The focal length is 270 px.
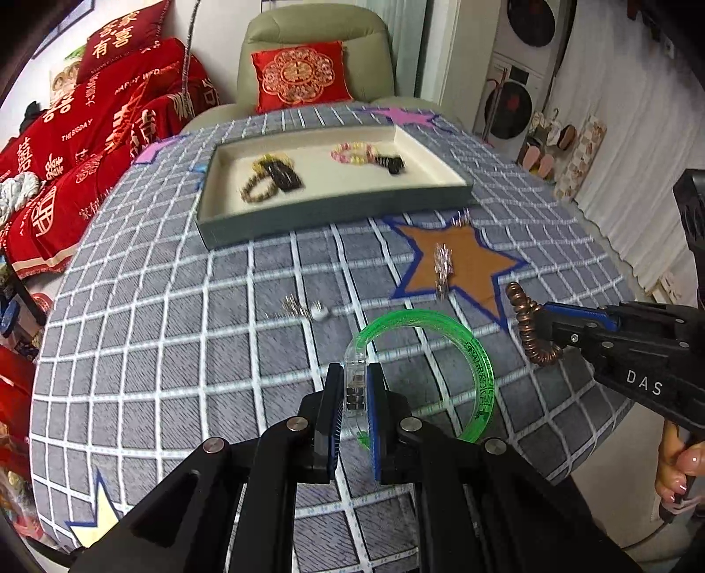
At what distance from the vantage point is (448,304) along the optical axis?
208 mm

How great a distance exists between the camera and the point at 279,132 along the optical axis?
0.334 meters

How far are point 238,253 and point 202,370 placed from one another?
11.1 cm

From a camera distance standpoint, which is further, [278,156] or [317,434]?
[278,156]

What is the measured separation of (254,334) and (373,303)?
91mm

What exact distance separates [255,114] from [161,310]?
3.437 feet

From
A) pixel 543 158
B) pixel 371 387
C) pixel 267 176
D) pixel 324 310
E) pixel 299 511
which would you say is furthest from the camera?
pixel 543 158

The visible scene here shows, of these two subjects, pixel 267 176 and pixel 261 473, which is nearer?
pixel 261 473

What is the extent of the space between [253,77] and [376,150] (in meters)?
1.068

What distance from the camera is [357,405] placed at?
108 mm

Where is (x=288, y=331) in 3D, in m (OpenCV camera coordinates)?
(-0.047, 0.021, 0.186)

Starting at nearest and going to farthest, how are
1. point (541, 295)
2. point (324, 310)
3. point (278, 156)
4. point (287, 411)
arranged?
point (287, 411) < point (324, 310) < point (541, 295) < point (278, 156)

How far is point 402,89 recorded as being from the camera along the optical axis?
1.097 meters

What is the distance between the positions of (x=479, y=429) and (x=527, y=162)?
241.2 cm

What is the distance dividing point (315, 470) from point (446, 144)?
0.537 m

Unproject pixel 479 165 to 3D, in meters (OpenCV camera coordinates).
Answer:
(0.211, -0.232, 0.389)

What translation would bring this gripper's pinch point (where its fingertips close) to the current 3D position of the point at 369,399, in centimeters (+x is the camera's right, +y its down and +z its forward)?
(0.5, -0.1, -4.1)

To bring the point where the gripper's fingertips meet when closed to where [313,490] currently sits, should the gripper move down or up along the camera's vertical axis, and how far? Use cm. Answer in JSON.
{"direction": "down", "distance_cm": 7.2}

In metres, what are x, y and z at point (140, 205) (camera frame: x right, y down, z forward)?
(-0.304, -0.137, 0.278)

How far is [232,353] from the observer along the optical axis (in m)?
0.172

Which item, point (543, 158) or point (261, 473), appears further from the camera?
point (543, 158)

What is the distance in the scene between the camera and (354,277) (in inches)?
8.55

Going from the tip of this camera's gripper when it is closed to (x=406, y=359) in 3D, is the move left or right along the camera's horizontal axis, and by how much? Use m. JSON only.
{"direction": "right", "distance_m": 0.034}

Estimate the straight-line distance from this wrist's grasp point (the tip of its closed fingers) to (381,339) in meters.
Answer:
0.059

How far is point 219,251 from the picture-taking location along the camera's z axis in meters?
0.226

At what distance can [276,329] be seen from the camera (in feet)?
0.611

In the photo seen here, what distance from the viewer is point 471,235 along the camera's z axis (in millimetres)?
263
